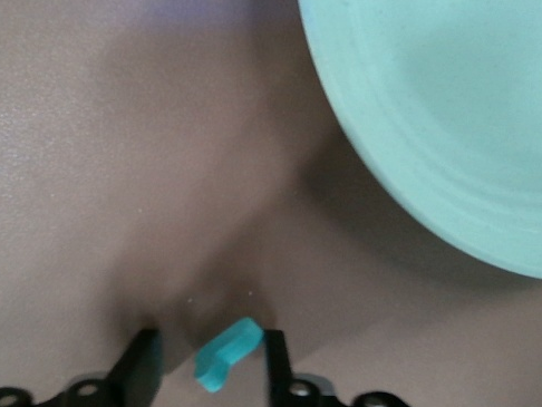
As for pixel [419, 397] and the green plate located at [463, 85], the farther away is pixel [419, 397].
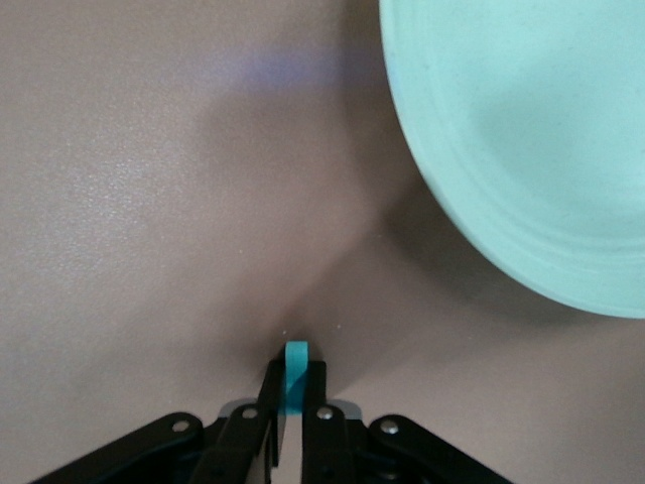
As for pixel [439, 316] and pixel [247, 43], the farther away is pixel [439, 316].
